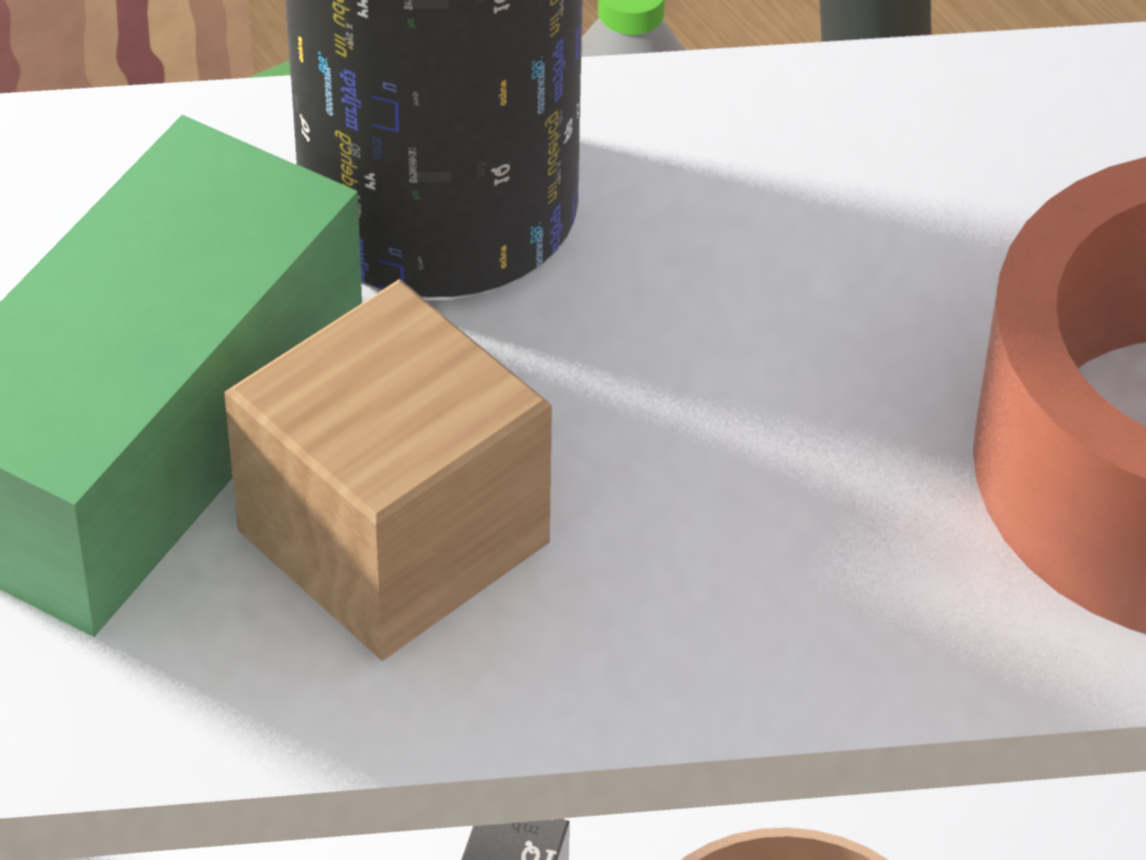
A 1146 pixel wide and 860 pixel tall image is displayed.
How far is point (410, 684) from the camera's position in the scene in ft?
2.36

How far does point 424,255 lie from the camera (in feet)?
2.54

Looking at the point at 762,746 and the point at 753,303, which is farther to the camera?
the point at 753,303

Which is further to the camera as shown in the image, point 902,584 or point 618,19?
point 618,19

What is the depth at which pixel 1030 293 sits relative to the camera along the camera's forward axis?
2.396 ft

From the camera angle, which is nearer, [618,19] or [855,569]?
[855,569]

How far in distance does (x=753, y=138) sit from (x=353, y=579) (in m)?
0.18

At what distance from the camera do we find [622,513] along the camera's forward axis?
751mm

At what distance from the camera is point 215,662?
72.3 centimetres

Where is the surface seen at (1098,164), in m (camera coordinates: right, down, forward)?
(0.127, -0.064, 0.825)

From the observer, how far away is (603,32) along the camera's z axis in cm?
153.9

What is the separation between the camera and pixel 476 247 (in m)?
0.78

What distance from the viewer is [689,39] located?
3005 millimetres

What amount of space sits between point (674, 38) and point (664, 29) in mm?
12

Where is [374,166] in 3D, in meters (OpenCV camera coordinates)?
(-0.044, -0.058, 0.758)

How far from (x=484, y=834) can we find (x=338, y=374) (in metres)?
0.28

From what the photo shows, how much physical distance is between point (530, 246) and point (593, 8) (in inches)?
89.35
